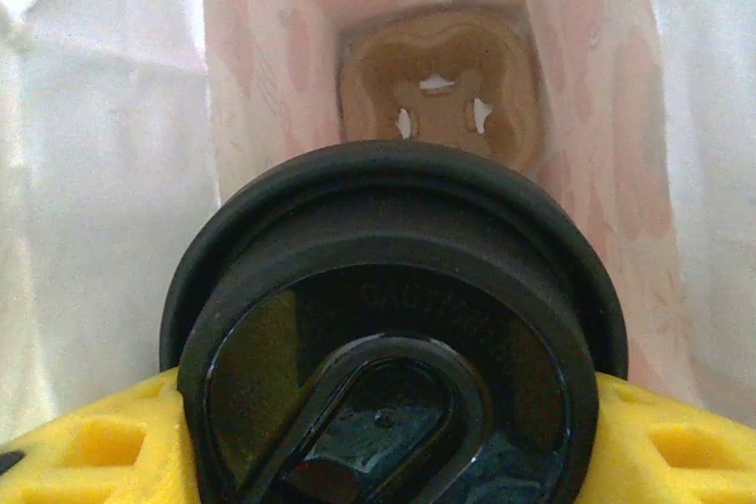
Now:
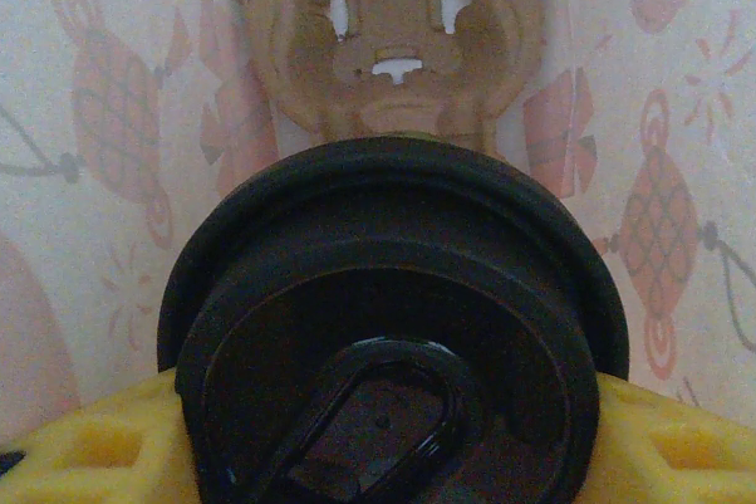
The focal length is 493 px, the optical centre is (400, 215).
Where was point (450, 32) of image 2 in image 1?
[481, 131]
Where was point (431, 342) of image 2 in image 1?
moved
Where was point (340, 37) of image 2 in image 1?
[406, 138]
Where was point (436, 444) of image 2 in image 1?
moved
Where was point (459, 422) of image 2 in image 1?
moved
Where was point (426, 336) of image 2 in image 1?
moved
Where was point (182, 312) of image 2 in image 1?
on the gripper
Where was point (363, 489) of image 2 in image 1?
moved
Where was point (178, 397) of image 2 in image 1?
on the gripper
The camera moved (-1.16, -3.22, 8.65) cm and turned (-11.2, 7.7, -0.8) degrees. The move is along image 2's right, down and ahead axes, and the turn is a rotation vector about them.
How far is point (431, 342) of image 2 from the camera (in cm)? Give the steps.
Same point in image 1: it moved, so can't triangulate
Estimated depth ≈ 7.4 cm
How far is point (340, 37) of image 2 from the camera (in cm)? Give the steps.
Same point in image 1: (406, 138)
Lens distortion: small
With the camera's turn undone = (406, 138) rotated by (11.2, -7.7, 0.8) degrees = (340, 33)
Parallax in y = 33 - 37 = -4 px, too small to triangulate
Estimated depth ≈ 21.8 cm
